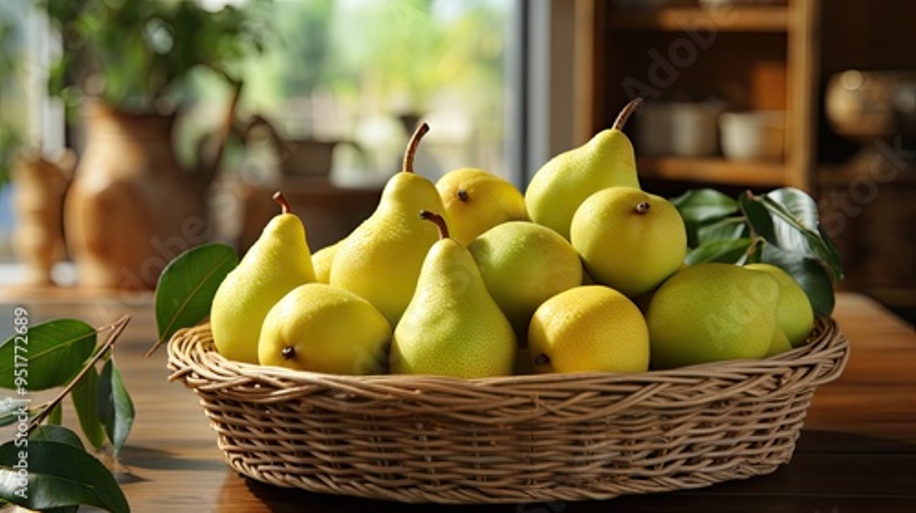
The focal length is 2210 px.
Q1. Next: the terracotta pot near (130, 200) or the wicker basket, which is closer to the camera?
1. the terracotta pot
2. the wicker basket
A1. 2.

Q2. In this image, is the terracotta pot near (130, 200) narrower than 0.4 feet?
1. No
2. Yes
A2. 1.

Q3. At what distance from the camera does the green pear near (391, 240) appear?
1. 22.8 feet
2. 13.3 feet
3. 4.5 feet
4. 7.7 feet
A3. 3.

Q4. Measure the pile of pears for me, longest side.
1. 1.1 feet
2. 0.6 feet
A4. 1.

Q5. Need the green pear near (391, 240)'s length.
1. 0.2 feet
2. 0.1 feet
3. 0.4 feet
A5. 3.

